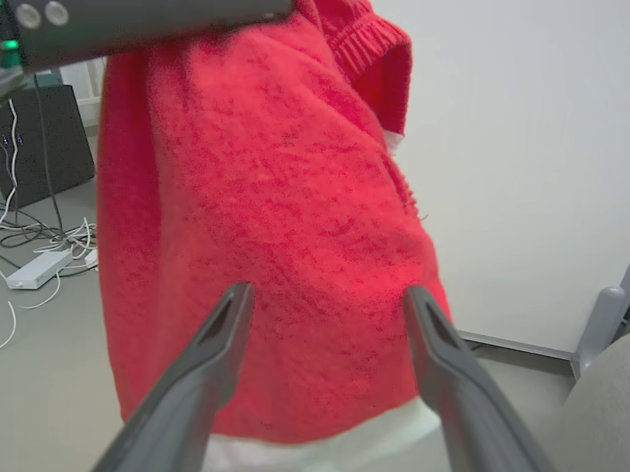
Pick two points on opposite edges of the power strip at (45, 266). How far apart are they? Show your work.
Physical span ≈ 20.8 cm
Edge pixels: (13, 289), (70, 250)
Span in pixels = sqrt((70 - 13)^2 + (289 - 250)^2) = 69 px
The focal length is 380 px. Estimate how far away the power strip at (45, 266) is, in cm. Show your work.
Depth = focal length * physical span / span in pixels = 380 * 20.8 / 69 = 114.6 cm
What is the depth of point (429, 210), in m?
0.693
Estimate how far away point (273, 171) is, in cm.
10.7
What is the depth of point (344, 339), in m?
0.103
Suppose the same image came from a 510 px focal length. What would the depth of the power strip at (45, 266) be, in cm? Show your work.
Depth = focal length * physical span / span in pixels = 510 * 20.8 / 69 = 153.7 cm
